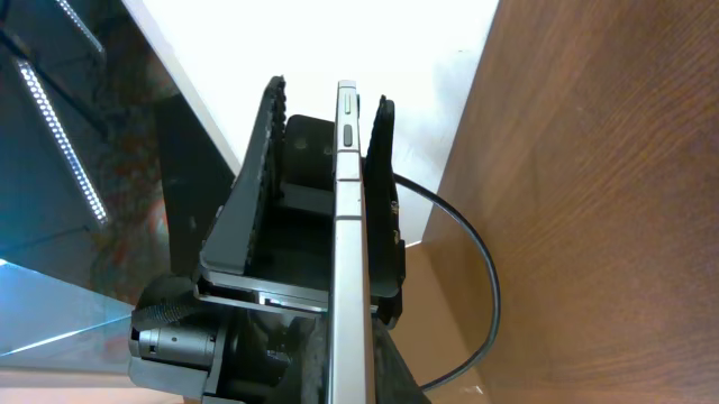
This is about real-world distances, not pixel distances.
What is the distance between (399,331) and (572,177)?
721 millimetres

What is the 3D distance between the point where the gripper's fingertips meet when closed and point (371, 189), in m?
0.06

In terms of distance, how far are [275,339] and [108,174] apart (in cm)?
193.4

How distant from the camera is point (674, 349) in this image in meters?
0.33

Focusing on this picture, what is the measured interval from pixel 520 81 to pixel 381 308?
0.37 metres

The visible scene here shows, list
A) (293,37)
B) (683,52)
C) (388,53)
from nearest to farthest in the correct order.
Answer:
(683,52)
(293,37)
(388,53)

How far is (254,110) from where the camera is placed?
1.505 feet

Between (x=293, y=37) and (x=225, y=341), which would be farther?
(x=293, y=37)

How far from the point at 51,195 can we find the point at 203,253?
6.521 ft

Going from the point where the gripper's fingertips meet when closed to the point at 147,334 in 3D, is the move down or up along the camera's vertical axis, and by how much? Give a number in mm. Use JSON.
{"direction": "down", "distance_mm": 47}

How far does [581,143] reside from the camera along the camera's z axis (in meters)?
0.36

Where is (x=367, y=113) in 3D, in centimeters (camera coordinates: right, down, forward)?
(1.7, -12.6, 52.9)

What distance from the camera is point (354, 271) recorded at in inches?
3.23

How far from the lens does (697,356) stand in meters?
0.31

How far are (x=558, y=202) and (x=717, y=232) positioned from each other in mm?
165

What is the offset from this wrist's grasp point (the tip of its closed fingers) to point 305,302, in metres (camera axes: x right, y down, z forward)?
(-0.022, 0.010, 0.066)

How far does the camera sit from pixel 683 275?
296 mm

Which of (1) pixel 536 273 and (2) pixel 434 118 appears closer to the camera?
(1) pixel 536 273

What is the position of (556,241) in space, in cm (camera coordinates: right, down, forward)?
(24.9, 5.1, 45.0)

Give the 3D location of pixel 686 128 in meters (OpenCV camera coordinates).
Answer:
(0.238, -0.052, 0.260)

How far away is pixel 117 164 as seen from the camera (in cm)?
177.6

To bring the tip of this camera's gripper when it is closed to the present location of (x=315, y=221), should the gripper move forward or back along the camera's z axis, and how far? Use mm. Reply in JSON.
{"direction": "forward", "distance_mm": 91}

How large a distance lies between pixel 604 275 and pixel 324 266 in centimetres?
35.7

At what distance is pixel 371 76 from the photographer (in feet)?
1.55

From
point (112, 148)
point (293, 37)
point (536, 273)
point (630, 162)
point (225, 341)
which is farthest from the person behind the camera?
point (112, 148)

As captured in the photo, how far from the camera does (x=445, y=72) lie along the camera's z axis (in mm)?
509

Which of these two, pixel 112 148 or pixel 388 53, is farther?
pixel 112 148
